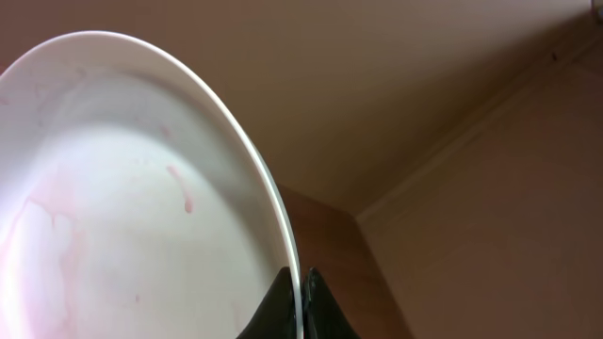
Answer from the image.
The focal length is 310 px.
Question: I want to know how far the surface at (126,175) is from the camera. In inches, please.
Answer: 5.1 in

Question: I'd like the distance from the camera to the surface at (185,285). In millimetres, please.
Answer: 120 mm

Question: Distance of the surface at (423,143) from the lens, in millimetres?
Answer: 799 mm

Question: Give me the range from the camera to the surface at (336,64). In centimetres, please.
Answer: 55.3 cm

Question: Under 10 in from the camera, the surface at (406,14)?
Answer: No

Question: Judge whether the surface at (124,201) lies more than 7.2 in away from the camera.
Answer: No

